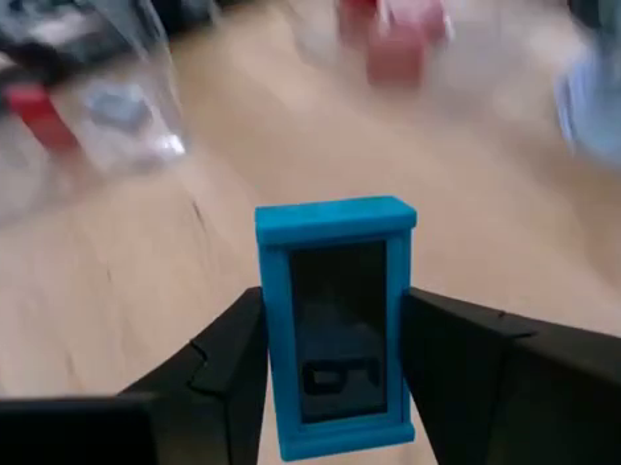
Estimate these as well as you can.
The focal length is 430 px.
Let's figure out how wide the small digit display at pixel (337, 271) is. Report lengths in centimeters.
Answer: 2.1 centimeters
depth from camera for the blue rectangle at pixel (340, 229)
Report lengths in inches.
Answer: 3.6 inches
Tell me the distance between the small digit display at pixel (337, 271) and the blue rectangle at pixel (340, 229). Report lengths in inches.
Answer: 0.4 inches
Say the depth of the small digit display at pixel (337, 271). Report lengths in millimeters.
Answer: 95 millimeters
